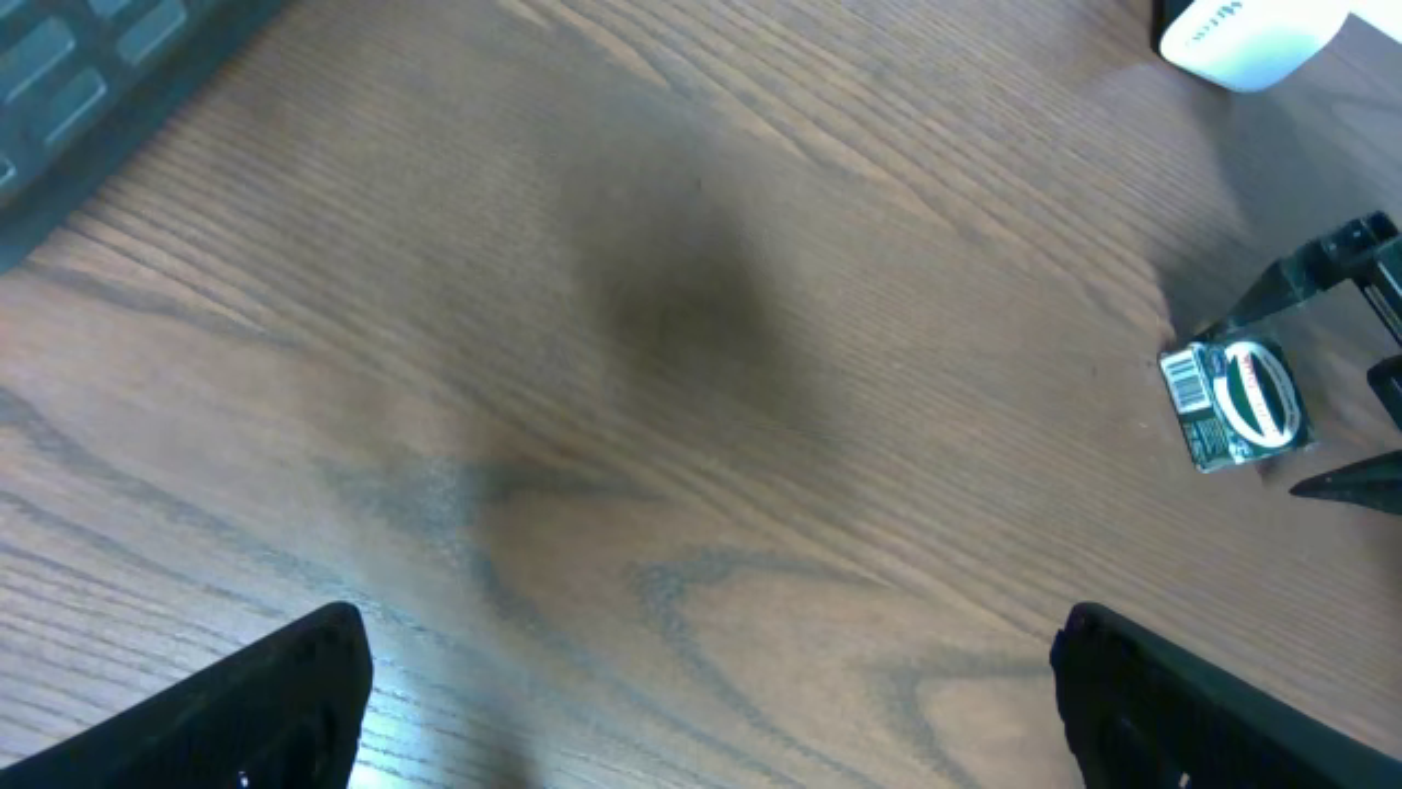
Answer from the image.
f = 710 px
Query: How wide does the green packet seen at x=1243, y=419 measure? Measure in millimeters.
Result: 59 mm.
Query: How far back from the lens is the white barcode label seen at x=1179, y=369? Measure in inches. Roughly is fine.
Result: 15 in.
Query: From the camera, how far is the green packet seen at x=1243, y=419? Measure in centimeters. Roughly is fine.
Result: 36 cm.
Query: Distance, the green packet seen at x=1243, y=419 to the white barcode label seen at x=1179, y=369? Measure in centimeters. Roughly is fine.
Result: 4 cm.
